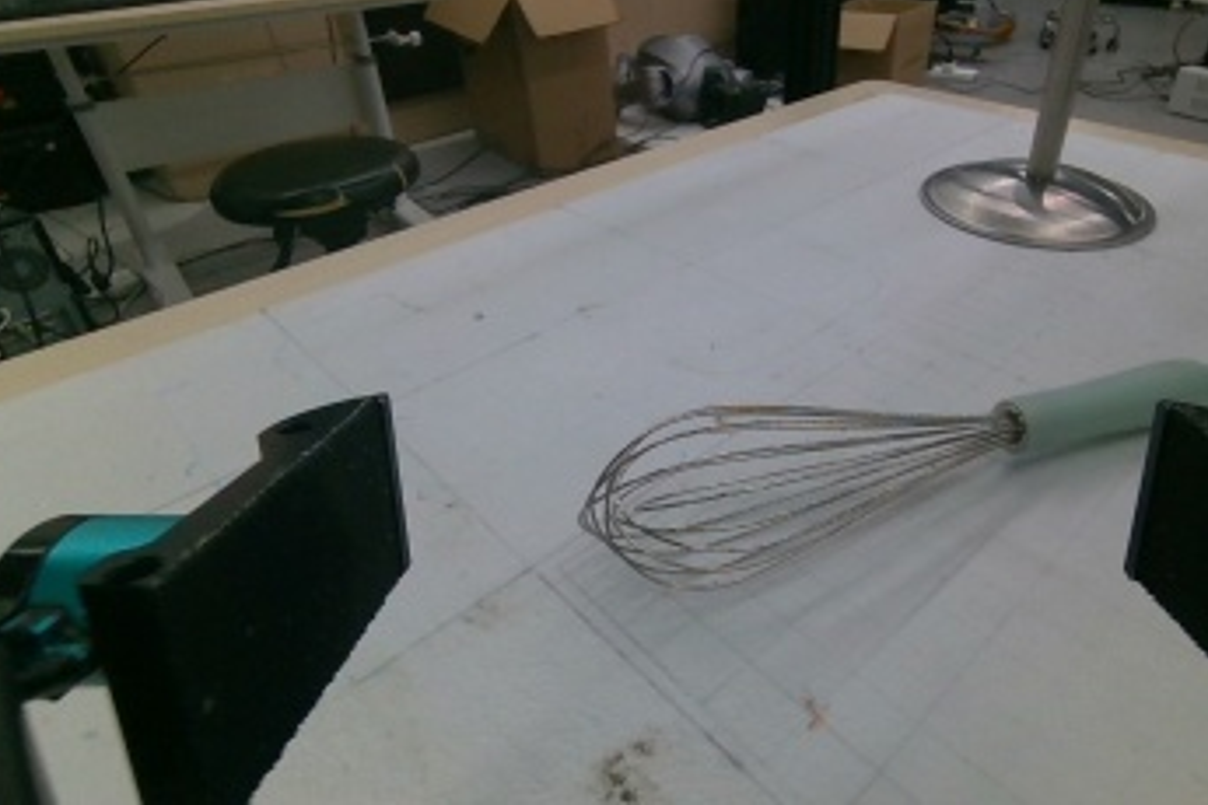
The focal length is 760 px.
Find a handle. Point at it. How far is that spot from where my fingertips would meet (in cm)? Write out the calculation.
Where the fingertips would meet: pixel (754, 435), depth ≈ 11.4 cm
Handle: pixel (1069, 414), depth ≈ 29.5 cm
Forward = object depth - fingertip depth = 29.5 - 11.4 = 18.1 cm
Right of the fingertips ≈ 13.8 cm
Down from the fingertips ≈ 0.4 cm
Straight-line distance = √(forward² + right² + down²) = √(18.1² + 13.8² + 0.4²) = 22.8 cm
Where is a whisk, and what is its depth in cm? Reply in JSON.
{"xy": [744, 481], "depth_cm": 30.2}
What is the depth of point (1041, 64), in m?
3.30
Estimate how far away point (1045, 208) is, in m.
0.50
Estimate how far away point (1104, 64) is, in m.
3.23
